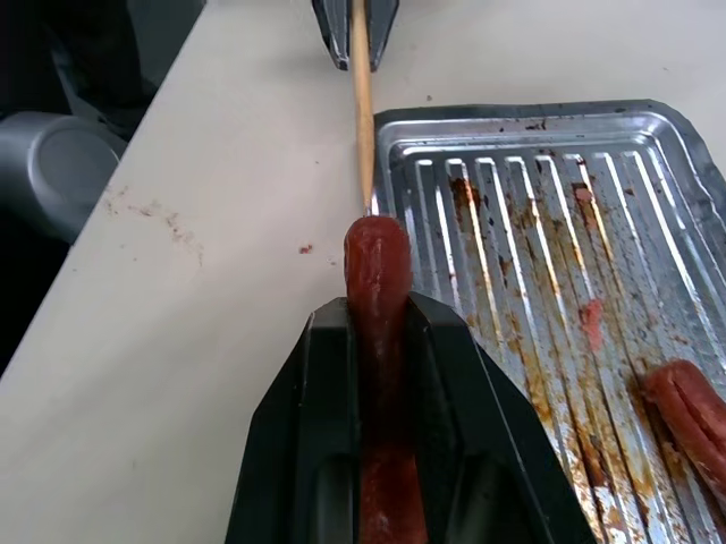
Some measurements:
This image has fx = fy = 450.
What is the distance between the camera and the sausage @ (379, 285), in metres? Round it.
0.09 m.
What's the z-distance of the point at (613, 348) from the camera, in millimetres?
157 mm.
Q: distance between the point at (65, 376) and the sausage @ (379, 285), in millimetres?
123 mm.
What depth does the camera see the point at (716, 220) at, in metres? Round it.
0.17 m.
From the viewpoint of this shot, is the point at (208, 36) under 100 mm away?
Nope.
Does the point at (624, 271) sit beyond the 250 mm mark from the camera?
Nope.
